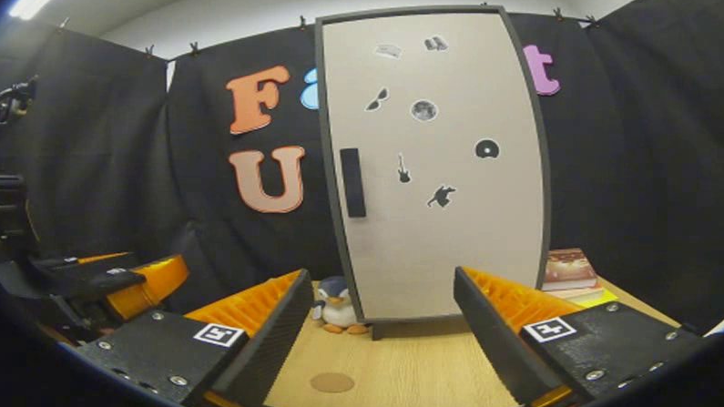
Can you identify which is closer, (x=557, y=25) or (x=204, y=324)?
(x=204, y=324)

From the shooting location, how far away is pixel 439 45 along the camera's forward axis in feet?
1.451

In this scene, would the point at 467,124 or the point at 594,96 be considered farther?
the point at 594,96

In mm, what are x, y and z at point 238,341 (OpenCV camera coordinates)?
(-40, 52, 78)

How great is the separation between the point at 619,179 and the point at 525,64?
36.36 inches

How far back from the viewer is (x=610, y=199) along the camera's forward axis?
89.3 cm

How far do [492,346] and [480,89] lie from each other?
0.482 m

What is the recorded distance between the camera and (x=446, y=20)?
1.409 ft

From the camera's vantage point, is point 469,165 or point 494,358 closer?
point 494,358

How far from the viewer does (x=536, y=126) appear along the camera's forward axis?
43.5 cm

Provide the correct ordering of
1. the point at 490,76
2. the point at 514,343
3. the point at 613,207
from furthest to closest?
the point at 613,207
the point at 490,76
the point at 514,343

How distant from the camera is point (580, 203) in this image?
3.047ft

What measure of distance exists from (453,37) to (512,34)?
0.125 m

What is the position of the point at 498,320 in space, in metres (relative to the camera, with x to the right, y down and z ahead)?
(0.050, 0.053, 0.094)

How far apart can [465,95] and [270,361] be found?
0.507 metres

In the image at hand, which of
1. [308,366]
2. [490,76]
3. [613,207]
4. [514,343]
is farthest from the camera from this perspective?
[613,207]

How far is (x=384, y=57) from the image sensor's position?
465mm

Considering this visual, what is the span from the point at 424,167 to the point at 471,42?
28.7 cm

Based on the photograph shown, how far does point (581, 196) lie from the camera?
924 mm

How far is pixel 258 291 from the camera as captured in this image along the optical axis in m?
0.121

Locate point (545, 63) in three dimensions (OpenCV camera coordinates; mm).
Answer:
(749, -617, 866)

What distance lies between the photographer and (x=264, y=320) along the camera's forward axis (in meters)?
0.100

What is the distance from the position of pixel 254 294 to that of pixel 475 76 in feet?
1.662
